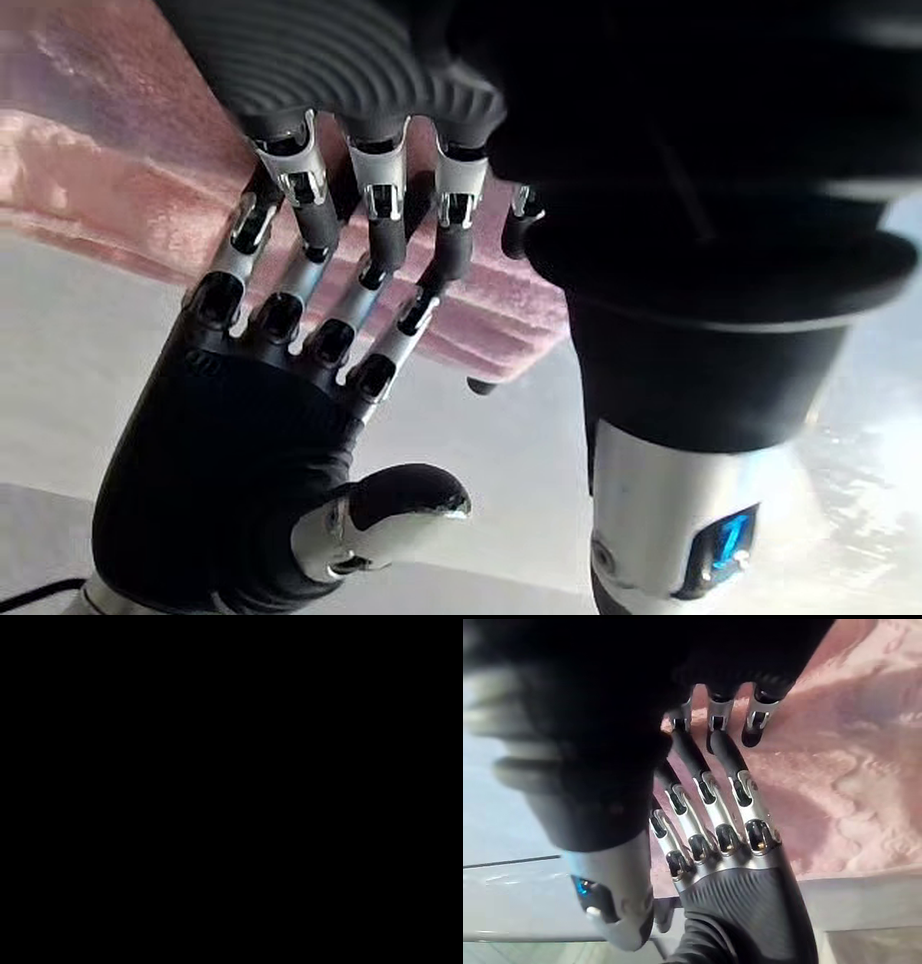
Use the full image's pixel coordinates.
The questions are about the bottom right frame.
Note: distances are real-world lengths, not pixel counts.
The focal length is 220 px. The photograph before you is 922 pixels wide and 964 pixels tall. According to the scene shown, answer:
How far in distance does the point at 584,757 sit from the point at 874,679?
9.49 inches

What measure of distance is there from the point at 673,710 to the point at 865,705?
0.17m

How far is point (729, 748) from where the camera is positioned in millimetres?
148

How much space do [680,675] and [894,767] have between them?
25.5 centimetres

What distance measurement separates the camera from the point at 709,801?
148 millimetres

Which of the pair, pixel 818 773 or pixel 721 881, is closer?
pixel 721 881

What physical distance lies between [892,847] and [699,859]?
0.23 m

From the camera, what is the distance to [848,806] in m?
0.23

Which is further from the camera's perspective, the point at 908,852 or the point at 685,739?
the point at 908,852

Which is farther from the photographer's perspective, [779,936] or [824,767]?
[824,767]

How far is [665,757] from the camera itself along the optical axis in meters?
0.06

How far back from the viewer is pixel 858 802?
0.23 m

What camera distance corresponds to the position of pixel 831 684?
0.18 meters

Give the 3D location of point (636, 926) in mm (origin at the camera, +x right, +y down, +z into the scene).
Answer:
(-18, 47, 79)

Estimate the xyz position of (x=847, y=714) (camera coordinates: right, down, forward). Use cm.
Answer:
(14.4, -7.5, 19.2)

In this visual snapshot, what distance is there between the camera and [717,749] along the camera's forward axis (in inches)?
6.03

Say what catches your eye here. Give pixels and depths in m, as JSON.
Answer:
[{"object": "towel", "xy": [864, 762], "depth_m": 0.210}]

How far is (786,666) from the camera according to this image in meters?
0.06
